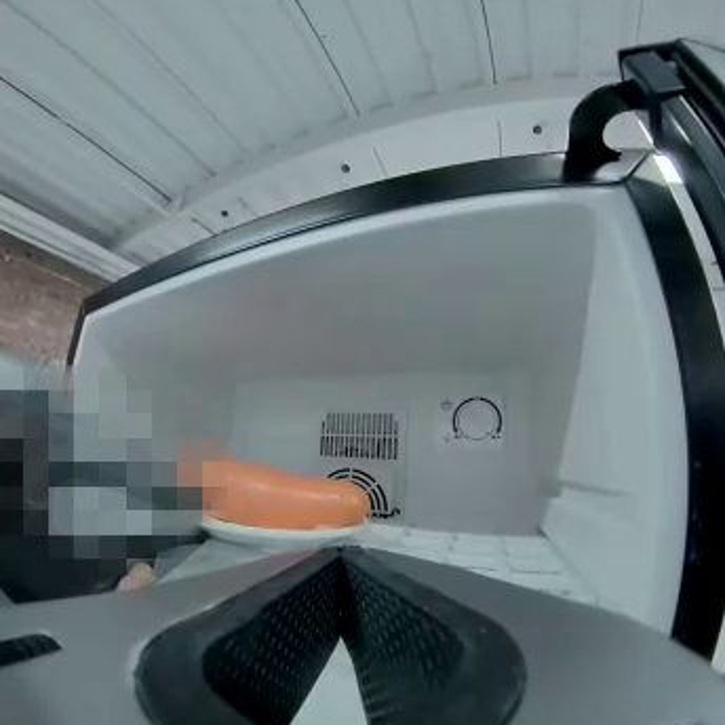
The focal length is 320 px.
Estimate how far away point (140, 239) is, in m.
2.177
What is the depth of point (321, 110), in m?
1.397
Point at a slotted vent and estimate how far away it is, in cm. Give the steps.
Location: (353, 435)
Endpoints: (321, 433), (397, 436)
Apparent size = √((397 - 321)² + (436 - 433)²) = 76 px
Actual size ≈ 8.3 cm
Distance = focal length · actual size / apparent size = 320 · 8.3 / 76 = 34.9 cm
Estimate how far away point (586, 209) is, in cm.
9.4
